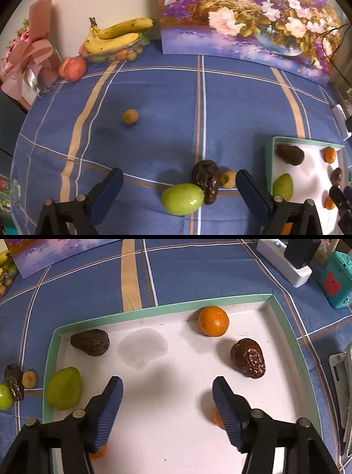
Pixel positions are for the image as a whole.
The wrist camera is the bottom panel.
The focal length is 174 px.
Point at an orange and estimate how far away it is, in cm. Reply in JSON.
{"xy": [213, 321], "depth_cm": 18.4}
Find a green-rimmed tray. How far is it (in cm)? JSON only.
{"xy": [285, 321], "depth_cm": 17.5}
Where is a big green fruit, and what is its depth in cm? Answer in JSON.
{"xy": [63, 392], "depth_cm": 15.4}
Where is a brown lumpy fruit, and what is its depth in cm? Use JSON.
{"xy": [89, 342], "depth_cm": 18.6}
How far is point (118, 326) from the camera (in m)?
0.210
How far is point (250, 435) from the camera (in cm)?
6.3
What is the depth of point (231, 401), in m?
0.083
